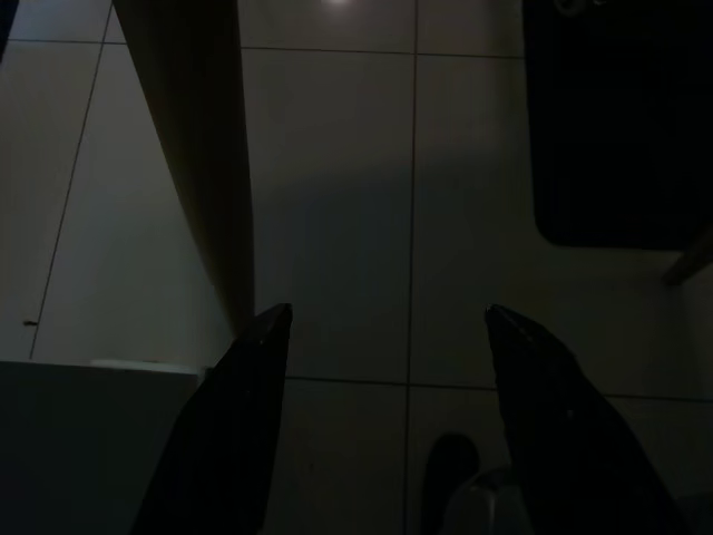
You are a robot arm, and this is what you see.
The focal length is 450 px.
**Question:** Along the camera's optical axis, how much farther is point column 86, row 178 than point column 243, row 337?
**Answer:** 696 mm

**Question:** I wonder if point column 426, row 109 is further away from the camera than point column 397, row 466. Answer yes or no.
**Answer:** yes

**Question:** the depth at point column 419, row 44?
**Answer:** 859 mm

**Question:** between point column 109, row 59 and point column 243, row 146 which is further from camera
**Answer:** point column 109, row 59

**Question:** Point column 397, row 466 to point column 426, row 109, how far?
**Answer:** 610 mm

**Question:** Kindly provide the distance between point column 243, row 337 and point column 243, row 146.
**Answer:** 179 mm

**Question:** What distance separates point column 86, row 178 from point column 419, row 44?
**Answer:** 668 mm

